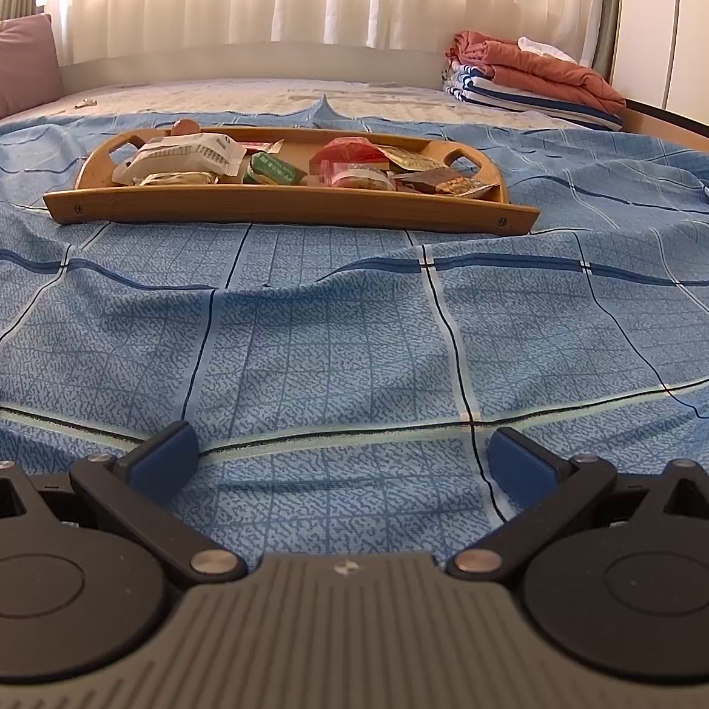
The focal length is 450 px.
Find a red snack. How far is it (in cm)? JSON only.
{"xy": [345, 148], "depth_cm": 34.6}
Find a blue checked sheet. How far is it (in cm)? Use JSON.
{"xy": [345, 372], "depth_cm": 17.6}
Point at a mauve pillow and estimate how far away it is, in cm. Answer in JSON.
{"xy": [18, 74], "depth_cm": 107.7}
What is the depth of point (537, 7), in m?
1.315
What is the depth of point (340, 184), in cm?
31.6
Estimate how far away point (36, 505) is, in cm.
6.1
